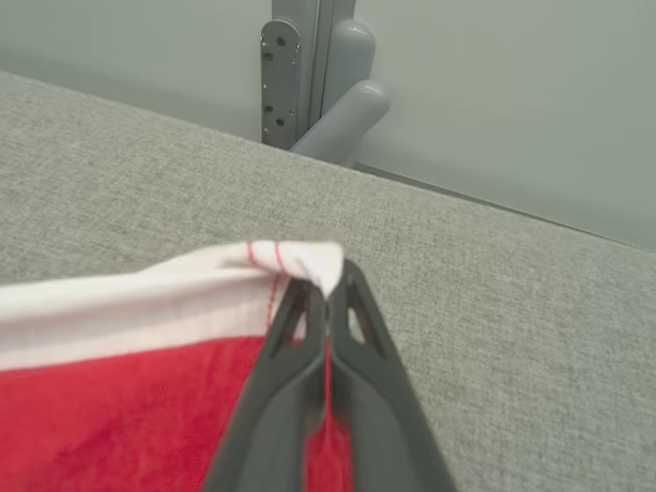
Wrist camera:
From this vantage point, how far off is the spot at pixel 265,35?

Its depth is about 18.1 inches.

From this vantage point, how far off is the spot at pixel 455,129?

Its depth is about 19.5 inches.

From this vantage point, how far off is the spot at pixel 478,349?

Its depth is about 6.4 inches.

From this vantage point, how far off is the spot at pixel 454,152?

Its depth is about 20.3 inches.

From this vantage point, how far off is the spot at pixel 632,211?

Its depth is about 20.0 inches.

